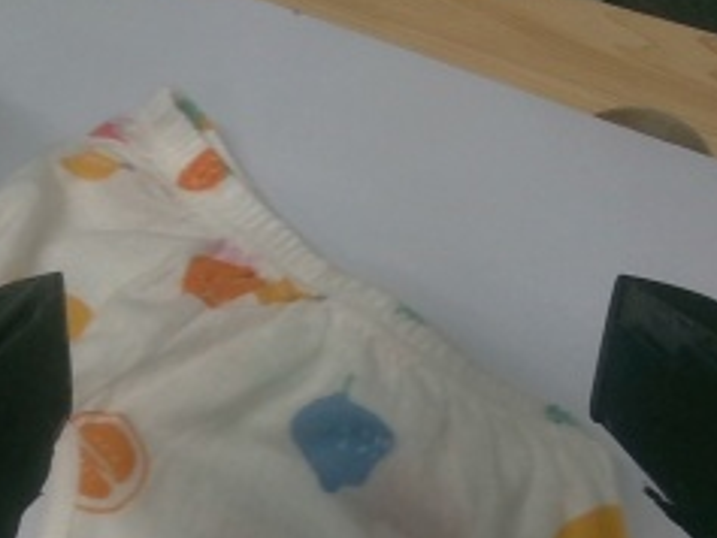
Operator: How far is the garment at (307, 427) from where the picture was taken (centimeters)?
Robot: Its depth is about 18.1 centimeters.
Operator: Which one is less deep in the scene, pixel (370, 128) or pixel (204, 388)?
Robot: It looks like pixel (204, 388) is nearer.
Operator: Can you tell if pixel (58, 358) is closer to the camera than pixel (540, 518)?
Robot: yes
